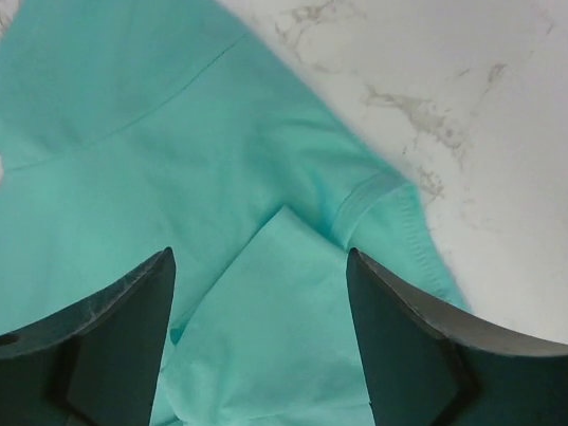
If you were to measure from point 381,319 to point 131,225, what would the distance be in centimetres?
21.0

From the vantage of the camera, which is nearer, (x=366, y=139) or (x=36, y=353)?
(x=36, y=353)

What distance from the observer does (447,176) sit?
258 millimetres

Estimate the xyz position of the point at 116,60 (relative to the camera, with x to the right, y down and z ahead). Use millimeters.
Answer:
(-107, -98, 257)

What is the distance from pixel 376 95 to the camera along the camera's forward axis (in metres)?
0.25

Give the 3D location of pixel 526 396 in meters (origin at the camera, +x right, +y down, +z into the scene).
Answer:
(0.030, 0.023, 0.052)

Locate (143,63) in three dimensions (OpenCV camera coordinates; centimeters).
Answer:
(-9.0, -9.5, 25.6)

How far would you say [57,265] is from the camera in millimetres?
280

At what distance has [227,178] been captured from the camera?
0.27m

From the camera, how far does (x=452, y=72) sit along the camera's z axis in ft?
0.82

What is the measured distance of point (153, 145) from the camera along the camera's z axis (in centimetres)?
26.4

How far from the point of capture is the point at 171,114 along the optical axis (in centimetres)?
26.0

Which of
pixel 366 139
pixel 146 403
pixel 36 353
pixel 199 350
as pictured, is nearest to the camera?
pixel 36 353

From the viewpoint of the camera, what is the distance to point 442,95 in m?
0.25

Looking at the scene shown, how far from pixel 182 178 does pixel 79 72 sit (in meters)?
0.10

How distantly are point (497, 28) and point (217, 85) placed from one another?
0.17m

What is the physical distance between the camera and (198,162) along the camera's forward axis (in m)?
0.26

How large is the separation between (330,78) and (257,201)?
3.48 inches

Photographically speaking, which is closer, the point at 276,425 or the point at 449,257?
the point at 449,257

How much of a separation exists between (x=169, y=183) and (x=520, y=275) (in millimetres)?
230

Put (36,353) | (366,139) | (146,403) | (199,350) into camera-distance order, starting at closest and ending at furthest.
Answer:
(36,353) < (146,403) < (366,139) < (199,350)

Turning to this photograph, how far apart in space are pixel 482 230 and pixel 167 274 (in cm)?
20.5

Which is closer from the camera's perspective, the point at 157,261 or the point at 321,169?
the point at 157,261
